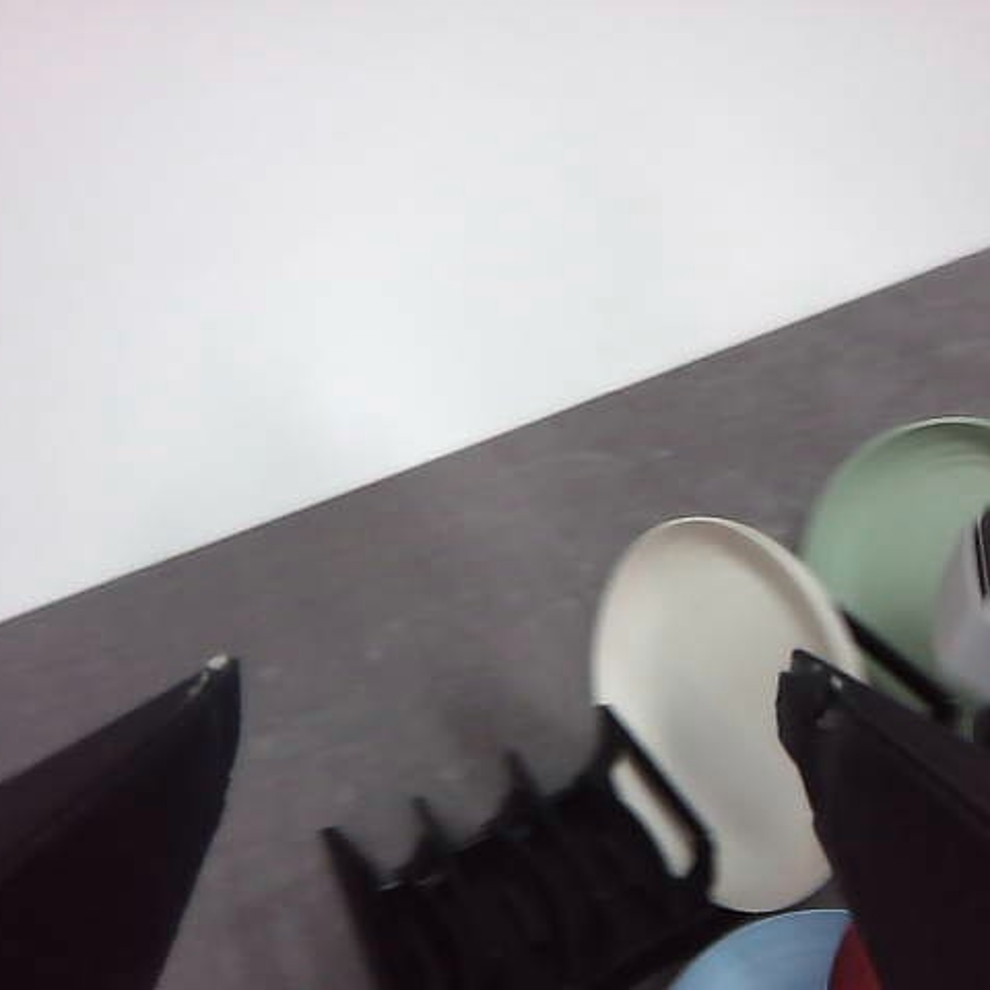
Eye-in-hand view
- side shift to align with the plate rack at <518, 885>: right: 0.3 centimetres
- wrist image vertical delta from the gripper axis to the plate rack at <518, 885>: down: 32.4 centimetres
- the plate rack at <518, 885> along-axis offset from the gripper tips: 30.9 centimetres
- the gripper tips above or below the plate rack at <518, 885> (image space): above
